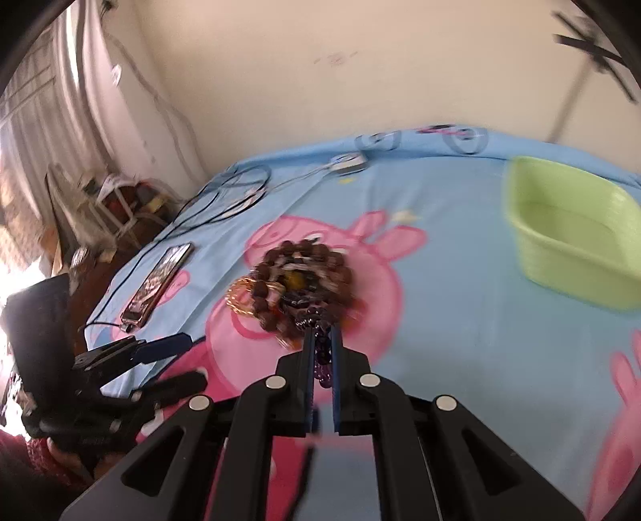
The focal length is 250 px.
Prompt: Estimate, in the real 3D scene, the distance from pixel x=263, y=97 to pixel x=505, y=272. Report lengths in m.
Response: 0.56

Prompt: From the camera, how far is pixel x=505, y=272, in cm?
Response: 16

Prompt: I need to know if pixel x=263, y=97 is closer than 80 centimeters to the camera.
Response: yes

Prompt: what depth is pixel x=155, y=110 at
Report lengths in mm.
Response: 499

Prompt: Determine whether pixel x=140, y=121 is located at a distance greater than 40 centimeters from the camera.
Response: yes

